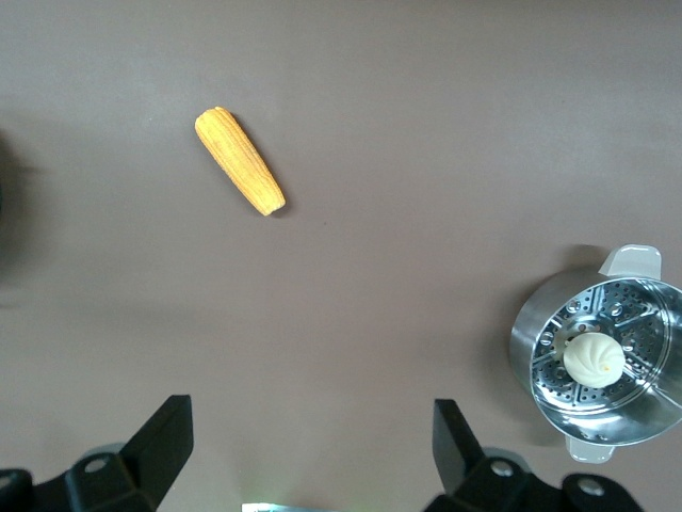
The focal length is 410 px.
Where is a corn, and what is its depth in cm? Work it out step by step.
Position in the image: (226, 141)
Opposite edges: (205, 112), (274, 210)
Span in the image = sqrt((274 - 205)^2 + (210 - 112)^2) = 120 px
True span: about 15.1 cm
Depth = focal length * true span / span in the image = 410 * 15.1 / 120 = 51.6 cm
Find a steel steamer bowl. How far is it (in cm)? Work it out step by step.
Position in the image: (635, 309)
Opposite edges: (595, 270), (595, 462)
Span in the image = 462 - 270 = 192 px
True span: about 27.2 cm
Depth = focal length * true span / span in the image = 410 * 27.2 / 192 = 58.1 cm
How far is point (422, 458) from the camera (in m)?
0.657
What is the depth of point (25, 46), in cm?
55.3
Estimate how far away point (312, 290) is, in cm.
60.8
